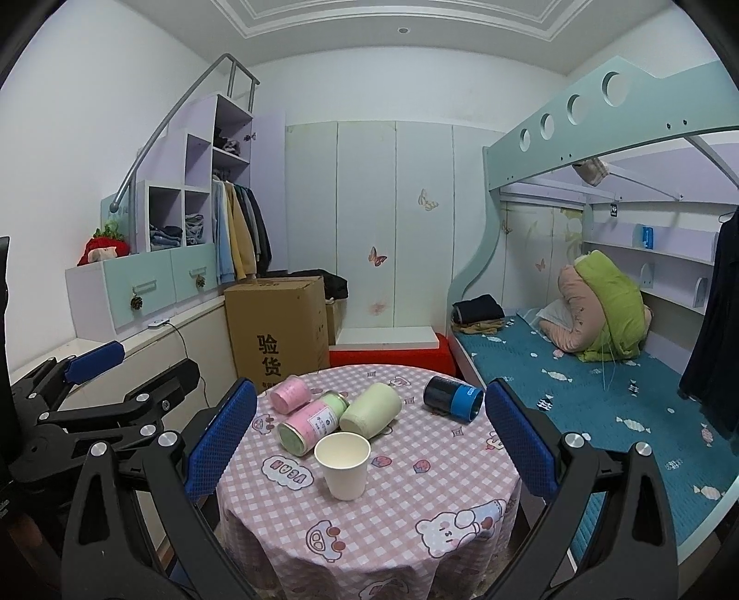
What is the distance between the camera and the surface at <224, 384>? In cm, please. Approximately 127.8 centimeters.
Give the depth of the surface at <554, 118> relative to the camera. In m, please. Approximately 0.809 meters.
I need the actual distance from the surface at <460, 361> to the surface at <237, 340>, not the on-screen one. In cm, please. Approximately 125.9 centimeters.
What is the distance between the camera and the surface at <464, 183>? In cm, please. Approximately 179.0 centimeters.
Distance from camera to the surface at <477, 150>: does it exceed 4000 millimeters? Nope.
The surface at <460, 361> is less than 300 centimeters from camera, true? Yep.
